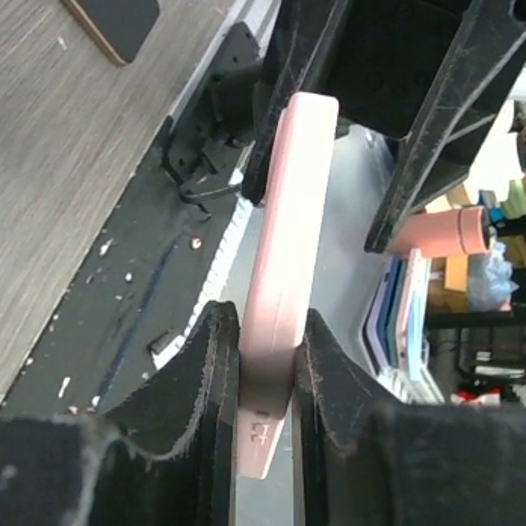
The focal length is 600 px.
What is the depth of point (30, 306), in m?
0.345
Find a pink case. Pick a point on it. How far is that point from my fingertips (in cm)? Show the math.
Where the fingertips would meet: pixel (263, 308), depth ≈ 14.9 cm
Pink case: pixel (277, 307), depth ≈ 11.4 cm
Ahead = object depth - fingertip depth = 11.4 - 14.9 = -3.5 cm
Right of the fingertips ≈ 0.3 cm
Down from the fingertips ≈ -0.5 cm
Total distance = √(ahead² + right² + down²) = √((-3.5)² + 0.3² + (-0.5)²) = 3.5 cm
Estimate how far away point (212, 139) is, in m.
0.496
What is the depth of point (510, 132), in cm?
135.6
